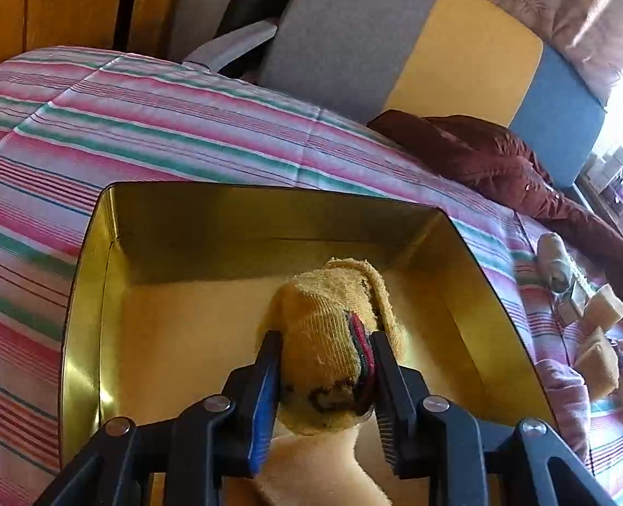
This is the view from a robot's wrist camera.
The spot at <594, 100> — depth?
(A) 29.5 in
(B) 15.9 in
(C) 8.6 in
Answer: (A) 29.5 in
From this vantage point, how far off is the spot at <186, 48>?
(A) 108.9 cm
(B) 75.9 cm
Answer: (A) 108.9 cm
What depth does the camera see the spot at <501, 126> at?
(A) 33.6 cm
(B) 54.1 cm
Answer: (B) 54.1 cm
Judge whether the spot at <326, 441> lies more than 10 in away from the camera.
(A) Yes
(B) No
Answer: (B) No
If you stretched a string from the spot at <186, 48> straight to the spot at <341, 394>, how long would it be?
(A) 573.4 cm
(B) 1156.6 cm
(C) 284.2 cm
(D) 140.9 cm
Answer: (D) 140.9 cm
